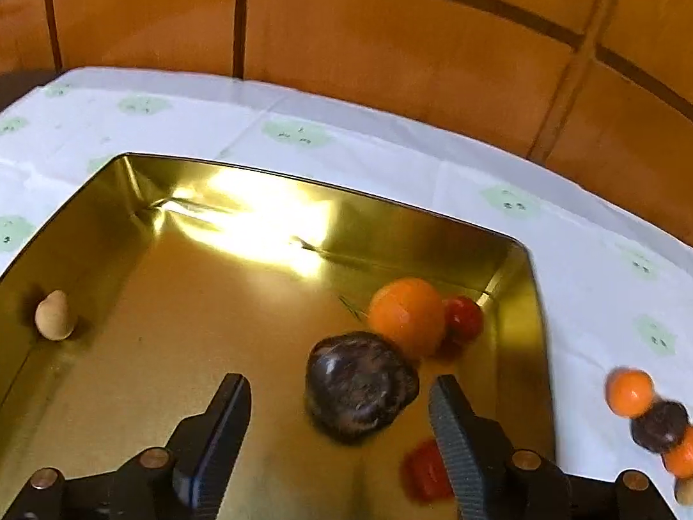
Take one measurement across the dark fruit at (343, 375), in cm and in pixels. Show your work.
Physical size ≈ 5.0 cm
Edge pixels: (313, 347), (392, 421)
Size in pixels = √((392 - 313)² + (421 - 347)²) = 108 px
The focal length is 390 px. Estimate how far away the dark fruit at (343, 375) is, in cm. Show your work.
Distance from the camera = focal length × physical size / size in pixels = 390 × 5.0 / 108 = 18.1 cm
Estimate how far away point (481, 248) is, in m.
0.23
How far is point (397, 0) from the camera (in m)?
0.33
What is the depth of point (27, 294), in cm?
17.3
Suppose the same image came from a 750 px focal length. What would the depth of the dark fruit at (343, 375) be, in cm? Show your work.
Distance from the camera = focal length × physical size / size in pixels = 750 × 5.0 / 108 = 34.7 cm
